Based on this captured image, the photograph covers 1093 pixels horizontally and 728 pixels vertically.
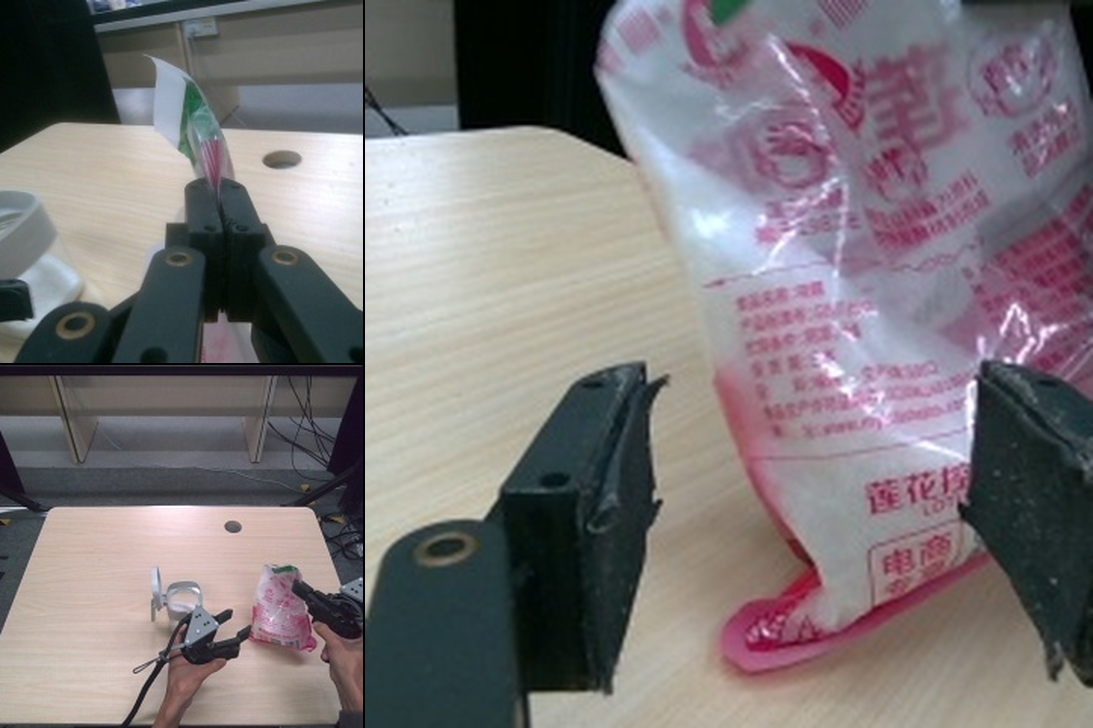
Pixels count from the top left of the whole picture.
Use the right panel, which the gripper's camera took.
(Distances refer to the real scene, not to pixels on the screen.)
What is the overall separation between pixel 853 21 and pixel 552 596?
0.468 feet

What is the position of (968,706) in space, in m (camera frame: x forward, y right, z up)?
(0.180, 0.061, -0.088)

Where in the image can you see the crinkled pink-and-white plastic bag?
(886,265)

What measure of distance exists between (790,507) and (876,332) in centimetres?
4.6

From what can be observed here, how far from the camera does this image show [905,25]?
0.161 metres

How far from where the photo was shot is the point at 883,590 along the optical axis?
0.552ft

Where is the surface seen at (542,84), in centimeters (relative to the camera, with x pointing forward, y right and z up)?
(131.0, -33.6, 50.6)

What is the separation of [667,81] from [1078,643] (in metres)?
0.148

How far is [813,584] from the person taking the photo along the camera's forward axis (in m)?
0.179

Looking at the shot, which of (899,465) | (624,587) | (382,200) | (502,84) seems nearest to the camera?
(624,587)

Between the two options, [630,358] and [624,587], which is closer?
[624,587]

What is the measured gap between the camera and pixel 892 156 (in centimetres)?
16.9

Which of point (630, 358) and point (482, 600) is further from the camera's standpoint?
point (630, 358)

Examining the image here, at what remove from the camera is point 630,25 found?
0.567 ft

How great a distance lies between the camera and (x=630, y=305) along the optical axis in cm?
33.5

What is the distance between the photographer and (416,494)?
0.212m

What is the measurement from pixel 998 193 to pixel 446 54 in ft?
5.340

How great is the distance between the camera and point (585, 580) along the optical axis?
73 mm
